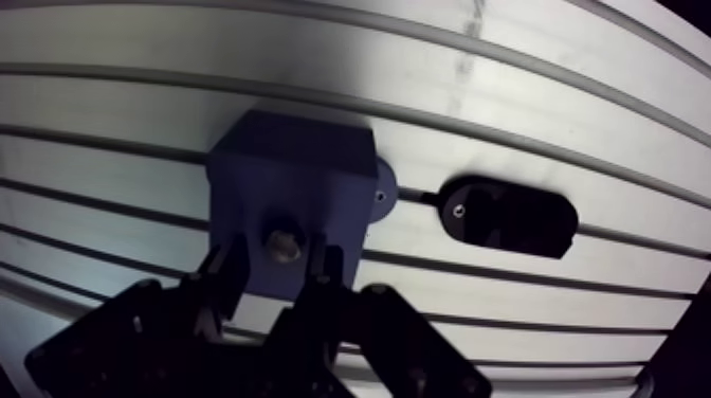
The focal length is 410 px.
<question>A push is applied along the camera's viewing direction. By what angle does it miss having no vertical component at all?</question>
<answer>63°</answer>
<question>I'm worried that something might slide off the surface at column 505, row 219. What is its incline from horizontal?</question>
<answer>33°</answer>
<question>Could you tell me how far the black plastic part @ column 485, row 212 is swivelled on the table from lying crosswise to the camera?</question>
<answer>1°</answer>
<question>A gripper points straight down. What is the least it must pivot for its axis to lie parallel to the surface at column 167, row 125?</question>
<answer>90°</answer>
